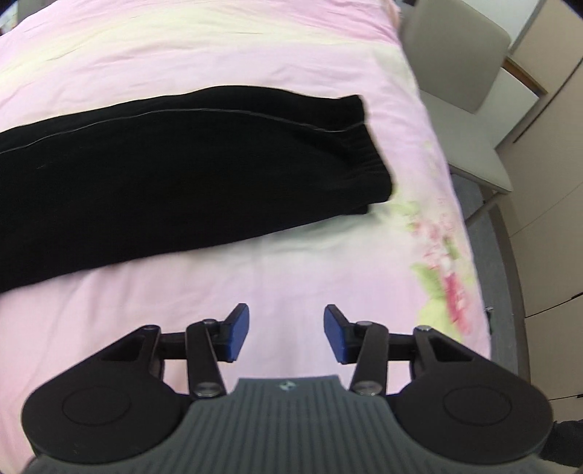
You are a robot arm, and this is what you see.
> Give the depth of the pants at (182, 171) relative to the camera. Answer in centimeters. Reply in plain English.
The z-distance from the camera to the pants at (182, 171) is 24.8 centimetres.
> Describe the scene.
A black garment lies on a surface covered with a pale pink cloth that has a floral pattern near its edge. A light-coloured chair and beige cabinet-like panels are at the right, above a grey floor. A black two-fingered gripper reaches in from the bottom of the view.
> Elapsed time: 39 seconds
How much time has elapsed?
39 seconds
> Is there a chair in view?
Yes, at the upper right.
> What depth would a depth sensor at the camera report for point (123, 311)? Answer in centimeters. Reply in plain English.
The camera is separated from point (123, 311) by 20.6 centimetres.
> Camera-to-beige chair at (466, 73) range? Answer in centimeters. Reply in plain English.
From the viewpoint of this photo, the beige chair at (466, 73) is 67.1 centimetres away.
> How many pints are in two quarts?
Four pints
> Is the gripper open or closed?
It is open.
